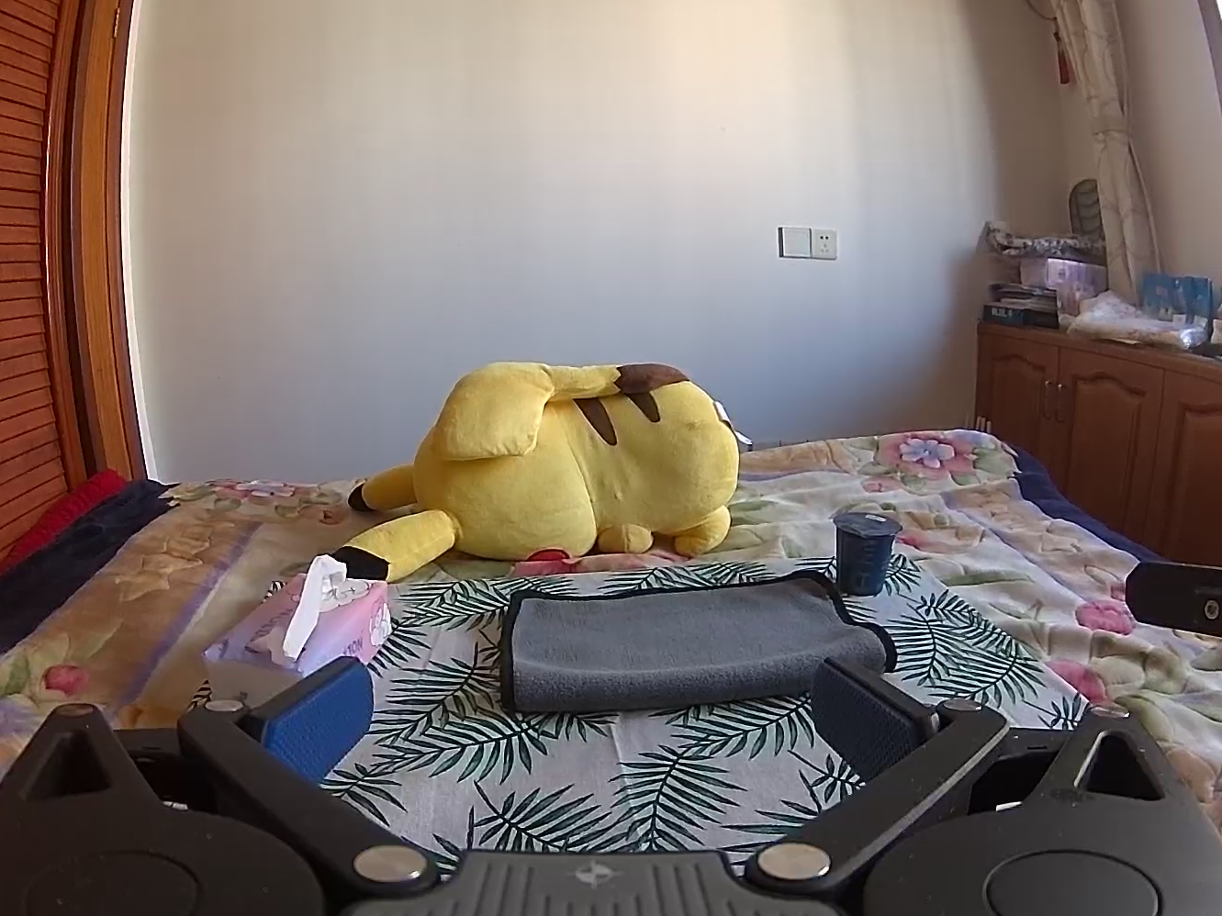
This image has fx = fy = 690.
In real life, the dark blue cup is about 3.2 in long.
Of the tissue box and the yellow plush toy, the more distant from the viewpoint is the yellow plush toy.
